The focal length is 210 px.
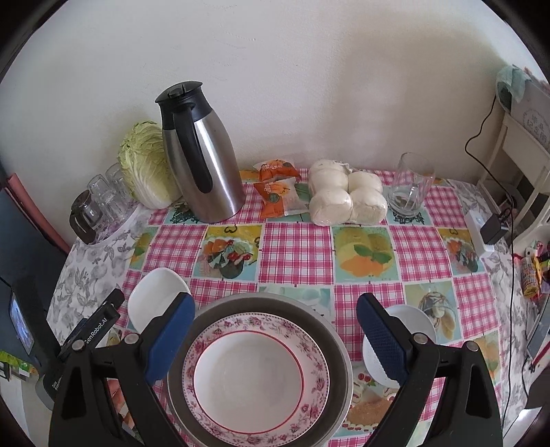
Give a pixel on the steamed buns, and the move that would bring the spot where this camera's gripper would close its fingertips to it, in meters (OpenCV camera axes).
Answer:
[347,197], offset (0.124, -0.102, 0.212)

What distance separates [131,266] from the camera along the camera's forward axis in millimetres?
383

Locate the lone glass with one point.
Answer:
[410,185]

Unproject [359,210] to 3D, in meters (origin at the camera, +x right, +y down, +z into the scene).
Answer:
(0.150, -0.046, 0.351)

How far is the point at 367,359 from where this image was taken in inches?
8.21

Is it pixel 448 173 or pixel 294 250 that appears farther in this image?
pixel 448 173

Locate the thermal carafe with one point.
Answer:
[203,154]

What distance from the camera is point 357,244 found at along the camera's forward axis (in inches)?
14.13

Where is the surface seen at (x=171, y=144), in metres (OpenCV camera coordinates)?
(-0.173, -0.154, 0.300)

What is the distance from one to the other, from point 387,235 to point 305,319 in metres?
0.240

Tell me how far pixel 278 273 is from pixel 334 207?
5.76 inches

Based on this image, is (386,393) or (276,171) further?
(276,171)

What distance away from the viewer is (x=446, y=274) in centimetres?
29.8

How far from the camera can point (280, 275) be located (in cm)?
34.4

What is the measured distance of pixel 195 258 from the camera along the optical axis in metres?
0.377

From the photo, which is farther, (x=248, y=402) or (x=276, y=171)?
(x=276, y=171)

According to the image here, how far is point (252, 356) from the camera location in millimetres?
250

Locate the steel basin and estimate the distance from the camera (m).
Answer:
(339,347), 0.216 m

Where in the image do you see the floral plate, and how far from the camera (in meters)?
(256,374), 0.236 meters

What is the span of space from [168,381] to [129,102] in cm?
61.5

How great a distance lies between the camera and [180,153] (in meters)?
0.307

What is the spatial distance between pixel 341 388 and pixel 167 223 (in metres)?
0.462

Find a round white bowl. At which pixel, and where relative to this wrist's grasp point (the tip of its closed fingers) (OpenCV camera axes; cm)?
(417, 325), offset (20.0, 8.9, 9.7)
